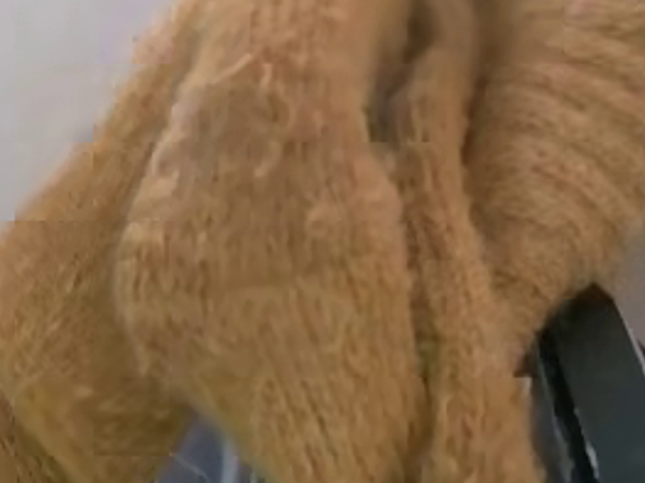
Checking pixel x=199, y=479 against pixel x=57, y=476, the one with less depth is pixel x=199, y=479.
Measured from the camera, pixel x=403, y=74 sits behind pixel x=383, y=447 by 23 mm.
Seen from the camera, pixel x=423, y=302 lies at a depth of 67 mm.
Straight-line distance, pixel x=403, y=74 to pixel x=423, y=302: 26 mm.
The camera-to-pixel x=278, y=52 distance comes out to 69 mm.
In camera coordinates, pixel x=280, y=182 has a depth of 65 mm.
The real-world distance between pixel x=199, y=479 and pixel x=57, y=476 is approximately 36 mm.
